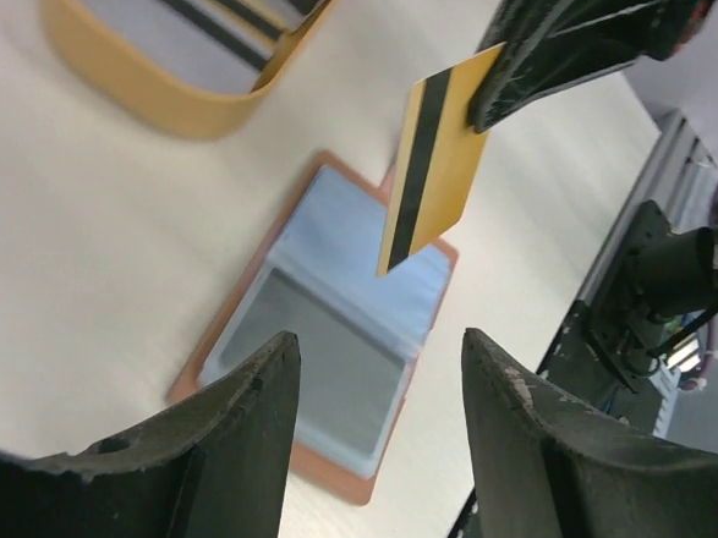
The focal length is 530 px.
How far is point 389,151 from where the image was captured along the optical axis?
327mm

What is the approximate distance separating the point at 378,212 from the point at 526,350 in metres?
0.14

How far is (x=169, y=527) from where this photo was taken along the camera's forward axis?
0.194 feet

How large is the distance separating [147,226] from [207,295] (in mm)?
39

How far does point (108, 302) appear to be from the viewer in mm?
216

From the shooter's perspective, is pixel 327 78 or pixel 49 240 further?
pixel 327 78

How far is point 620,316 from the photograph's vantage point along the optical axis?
1.307 feet

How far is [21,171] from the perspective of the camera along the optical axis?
0.701 ft

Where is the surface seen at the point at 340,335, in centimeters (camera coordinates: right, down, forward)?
(-0.9, 3.3, 26.0)

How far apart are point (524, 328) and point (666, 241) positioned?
0.16 m

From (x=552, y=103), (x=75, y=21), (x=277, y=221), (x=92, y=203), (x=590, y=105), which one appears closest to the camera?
(x=75, y=21)

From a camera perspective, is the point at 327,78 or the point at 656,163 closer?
the point at 327,78

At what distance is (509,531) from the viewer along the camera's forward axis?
3.50 inches

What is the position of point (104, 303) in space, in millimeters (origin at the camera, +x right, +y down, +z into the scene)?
(-101, 14, 215)

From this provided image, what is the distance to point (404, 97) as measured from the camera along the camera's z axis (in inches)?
13.79

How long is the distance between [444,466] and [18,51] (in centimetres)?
27.7

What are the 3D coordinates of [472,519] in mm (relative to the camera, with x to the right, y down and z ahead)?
(61, 135, 279)

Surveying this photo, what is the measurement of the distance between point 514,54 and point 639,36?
0.06 m

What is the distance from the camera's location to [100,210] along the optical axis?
22.5 cm

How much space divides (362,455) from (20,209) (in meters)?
0.18

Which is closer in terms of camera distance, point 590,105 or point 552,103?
point 552,103

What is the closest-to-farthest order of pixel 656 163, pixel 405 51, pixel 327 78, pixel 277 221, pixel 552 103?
pixel 277 221
pixel 327 78
pixel 405 51
pixel 552 103
pixel 656 163

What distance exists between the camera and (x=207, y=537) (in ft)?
0.23
